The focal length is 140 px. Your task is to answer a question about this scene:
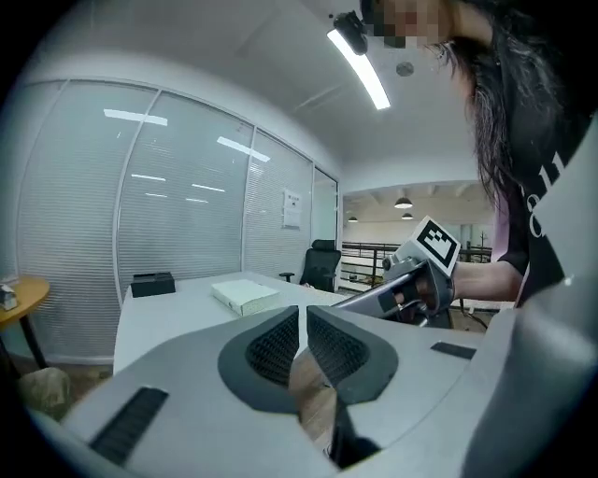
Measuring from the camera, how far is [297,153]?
1.824m

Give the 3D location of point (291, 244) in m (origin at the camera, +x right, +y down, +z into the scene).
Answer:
(-0.105, 0.079, 1.796)

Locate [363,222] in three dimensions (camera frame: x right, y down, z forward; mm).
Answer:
(2017, -486, 4234)

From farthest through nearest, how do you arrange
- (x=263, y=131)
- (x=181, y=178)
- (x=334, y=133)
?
(x=334, y=133) → (x=263, y=131) → (x=181, y=178)

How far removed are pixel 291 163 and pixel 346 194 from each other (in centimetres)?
153.3

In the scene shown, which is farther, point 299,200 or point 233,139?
point 299,200

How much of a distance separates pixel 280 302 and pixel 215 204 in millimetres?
964

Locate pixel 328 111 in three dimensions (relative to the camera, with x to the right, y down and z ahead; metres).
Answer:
(0.502, -2.184, 1.923)

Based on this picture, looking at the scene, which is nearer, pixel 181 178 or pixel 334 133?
pixel 181 178

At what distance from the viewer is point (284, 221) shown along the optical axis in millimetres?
1701

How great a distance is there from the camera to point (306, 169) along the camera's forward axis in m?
1.972

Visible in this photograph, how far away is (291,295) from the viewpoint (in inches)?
30.84

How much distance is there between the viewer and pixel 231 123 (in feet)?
3.610

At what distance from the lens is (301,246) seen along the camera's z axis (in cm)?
194.6

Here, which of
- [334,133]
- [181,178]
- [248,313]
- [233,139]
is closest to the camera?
[248,313]

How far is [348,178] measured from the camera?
9.035 ft

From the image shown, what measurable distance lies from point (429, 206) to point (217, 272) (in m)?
5.385

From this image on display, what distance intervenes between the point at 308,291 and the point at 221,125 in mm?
1637

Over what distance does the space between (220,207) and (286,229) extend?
81.2 cm

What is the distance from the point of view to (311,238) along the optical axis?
2.118 metres

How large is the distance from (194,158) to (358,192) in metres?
2.729

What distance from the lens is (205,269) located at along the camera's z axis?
1.035 metres
